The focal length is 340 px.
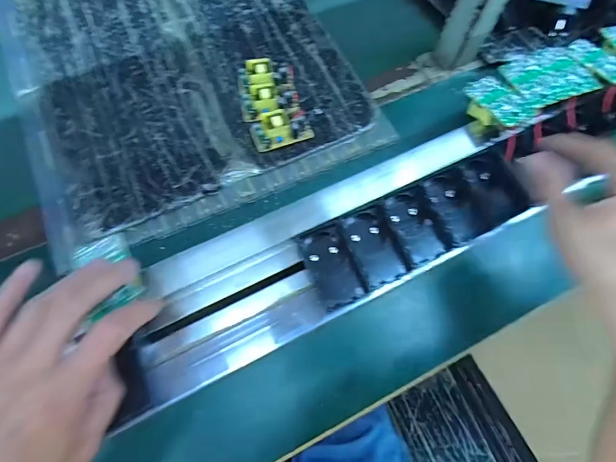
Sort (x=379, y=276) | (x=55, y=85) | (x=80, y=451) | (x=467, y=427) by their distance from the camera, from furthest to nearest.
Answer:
(x=467, y=427) → (x=55, y=85) → (x=379, y=276) → (x=80, y=451)

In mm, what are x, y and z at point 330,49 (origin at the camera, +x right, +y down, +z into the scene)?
(29, -237, 445)

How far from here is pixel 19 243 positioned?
37.6 centimetres

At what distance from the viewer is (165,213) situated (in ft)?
1.190

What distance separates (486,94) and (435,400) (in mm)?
687

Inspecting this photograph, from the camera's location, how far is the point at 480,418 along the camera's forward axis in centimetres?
70.9

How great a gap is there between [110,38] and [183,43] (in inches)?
3.77

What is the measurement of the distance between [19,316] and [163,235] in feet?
0.526

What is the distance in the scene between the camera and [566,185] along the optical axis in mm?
245

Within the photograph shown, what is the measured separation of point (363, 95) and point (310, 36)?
0.379 ft

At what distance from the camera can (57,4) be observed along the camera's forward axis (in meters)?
0.458

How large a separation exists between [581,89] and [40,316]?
0.492 meters

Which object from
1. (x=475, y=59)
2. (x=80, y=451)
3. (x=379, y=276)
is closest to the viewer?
(x=80, y=451)

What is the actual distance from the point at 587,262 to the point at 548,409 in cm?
29.3

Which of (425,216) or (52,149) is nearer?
(425,216)

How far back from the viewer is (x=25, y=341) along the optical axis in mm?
203

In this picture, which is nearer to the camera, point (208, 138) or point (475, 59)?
point (208, 138)

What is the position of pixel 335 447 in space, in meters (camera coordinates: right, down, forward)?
(0.034, 0.261, 0.411)

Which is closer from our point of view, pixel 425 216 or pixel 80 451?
pixel 80 451

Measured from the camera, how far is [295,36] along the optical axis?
1.481ft

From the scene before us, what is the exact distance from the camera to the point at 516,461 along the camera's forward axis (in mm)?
673

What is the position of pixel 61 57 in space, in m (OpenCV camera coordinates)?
(-0.307, -0.216, 0.425)

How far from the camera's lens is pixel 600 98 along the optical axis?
1.147 ft
